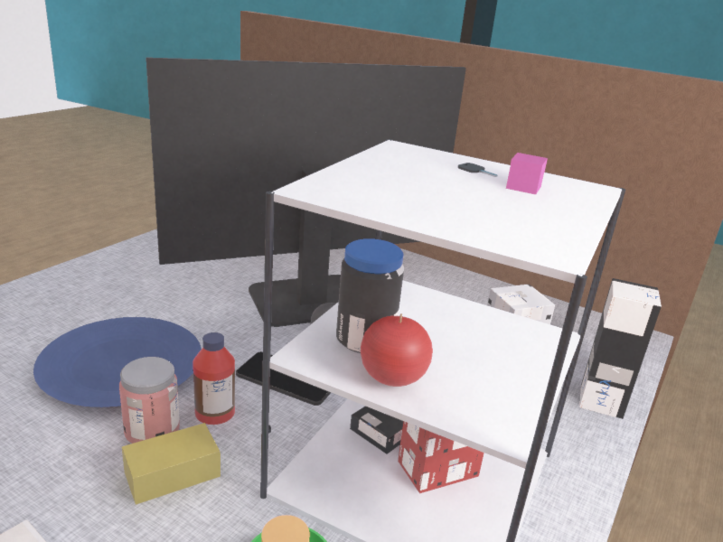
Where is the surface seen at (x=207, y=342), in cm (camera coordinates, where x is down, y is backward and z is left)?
(10.1, -87.6, 21.6)

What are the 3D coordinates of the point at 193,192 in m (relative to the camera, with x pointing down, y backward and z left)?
(-0.136, -1.085, 0.291)

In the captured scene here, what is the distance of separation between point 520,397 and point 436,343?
129 mm

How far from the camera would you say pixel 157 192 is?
3.480ft

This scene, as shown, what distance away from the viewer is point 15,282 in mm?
1245

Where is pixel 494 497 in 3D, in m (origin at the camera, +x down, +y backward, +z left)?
(0.301, -0.829, -0.177)

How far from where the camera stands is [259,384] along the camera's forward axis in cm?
101.1

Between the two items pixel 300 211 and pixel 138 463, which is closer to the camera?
pixel 138 463

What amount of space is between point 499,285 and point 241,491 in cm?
81.0

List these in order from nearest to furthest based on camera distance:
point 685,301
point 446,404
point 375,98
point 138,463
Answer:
point 446,404, point 138,463, point 375,98, point 685,301

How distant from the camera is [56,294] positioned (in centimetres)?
121.5

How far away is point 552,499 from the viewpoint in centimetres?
84.4

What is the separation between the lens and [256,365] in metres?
1.049

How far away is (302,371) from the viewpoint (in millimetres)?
702

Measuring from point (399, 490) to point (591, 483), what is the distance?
0.278m

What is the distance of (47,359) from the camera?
39.59 inches

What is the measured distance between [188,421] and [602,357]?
645 millimetres

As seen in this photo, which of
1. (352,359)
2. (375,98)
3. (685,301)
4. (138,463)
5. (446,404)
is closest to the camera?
(446,404)

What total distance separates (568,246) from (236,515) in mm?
519

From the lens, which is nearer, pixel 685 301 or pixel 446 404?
pixel 446 404

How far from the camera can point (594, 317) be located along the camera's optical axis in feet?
4.328

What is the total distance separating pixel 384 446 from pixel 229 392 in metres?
0.238
